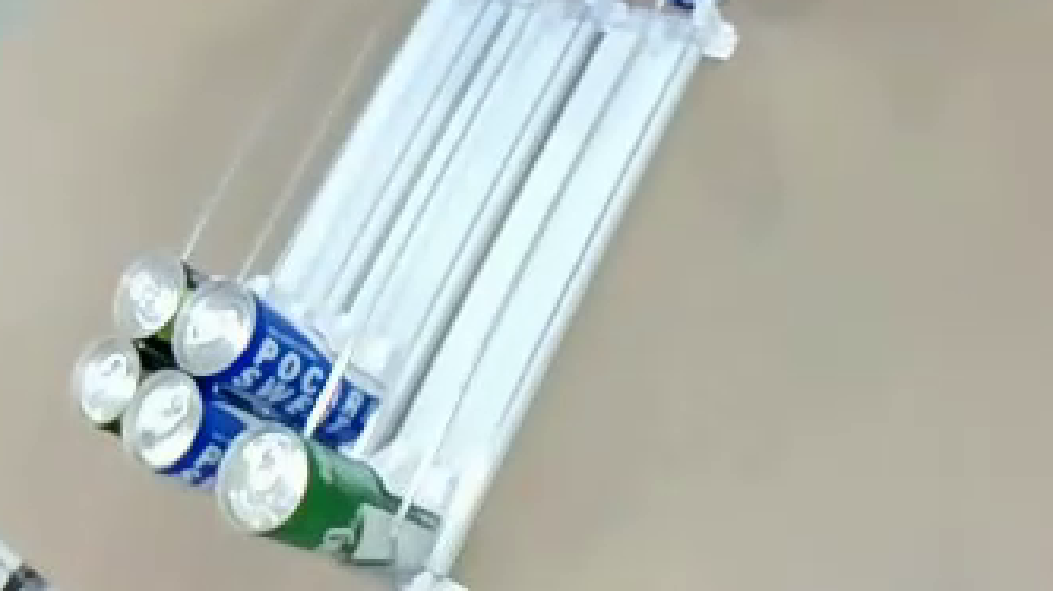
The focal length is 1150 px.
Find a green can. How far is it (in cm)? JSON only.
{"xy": [289, 485], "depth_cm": 50.3}
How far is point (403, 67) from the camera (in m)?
0.75
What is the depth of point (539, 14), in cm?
72.4
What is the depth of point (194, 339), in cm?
55.0
